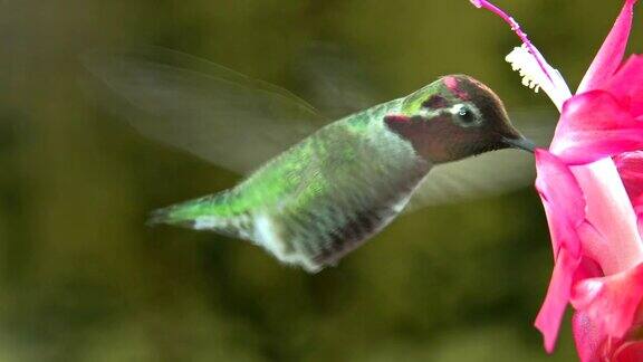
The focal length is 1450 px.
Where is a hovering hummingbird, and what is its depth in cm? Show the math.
Position in the image: (314, 167)
Endpoints: (133, 123), (531, 150)
Span in the image = √((531 − 133)² + (150 − 123)²) = 399 px
Real span ≈ 9.0 cm
Depth = focal length × real span ÷ span in the image = 1450 × 9.0 ÷ 399 = 32.7 cm
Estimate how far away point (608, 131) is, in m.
0.277
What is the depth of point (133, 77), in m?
0.325
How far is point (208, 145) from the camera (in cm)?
33.1
